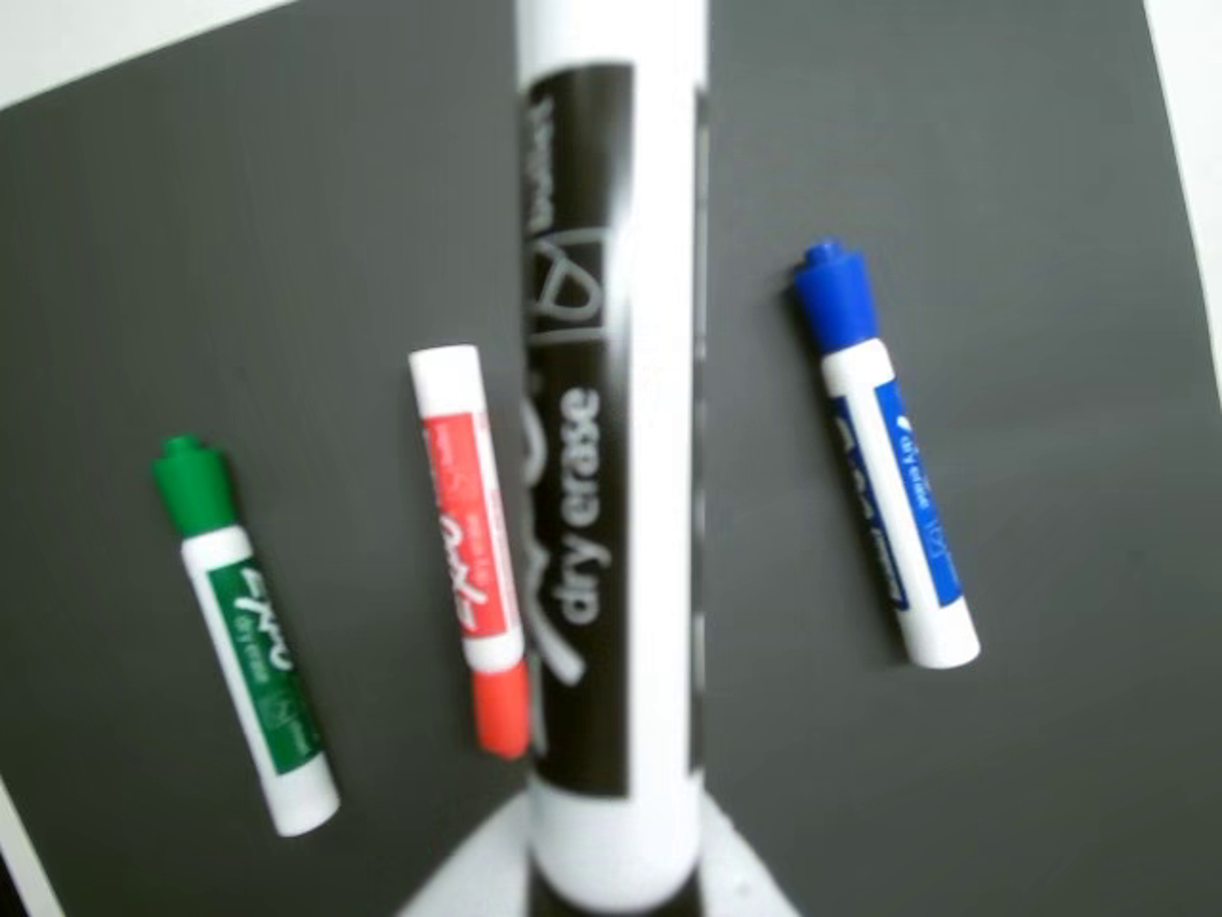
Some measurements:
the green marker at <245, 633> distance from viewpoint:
7.7 in.
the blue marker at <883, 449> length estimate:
4.8 in.
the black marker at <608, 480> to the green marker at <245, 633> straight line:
7.0 in.
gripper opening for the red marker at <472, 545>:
0.7 in.
